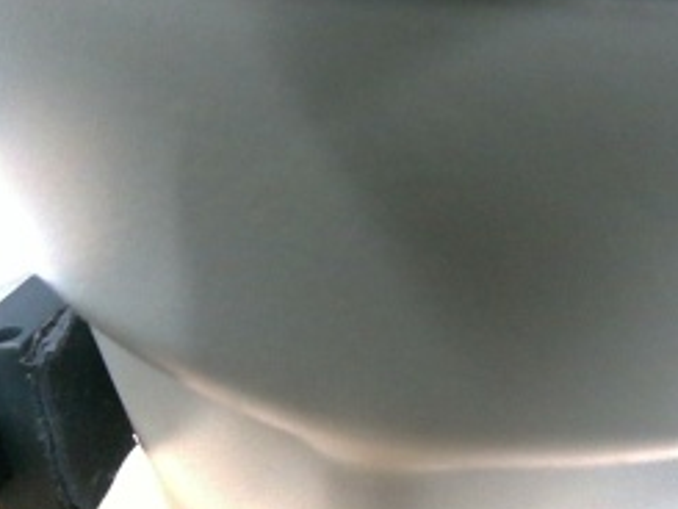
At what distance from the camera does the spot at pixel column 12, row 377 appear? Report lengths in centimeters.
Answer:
7.2
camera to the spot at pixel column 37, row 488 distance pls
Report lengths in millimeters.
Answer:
78
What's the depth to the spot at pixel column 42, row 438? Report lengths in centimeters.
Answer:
7.5
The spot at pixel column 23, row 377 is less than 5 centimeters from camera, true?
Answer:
No.
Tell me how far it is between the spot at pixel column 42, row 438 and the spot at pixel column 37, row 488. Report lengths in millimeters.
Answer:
8
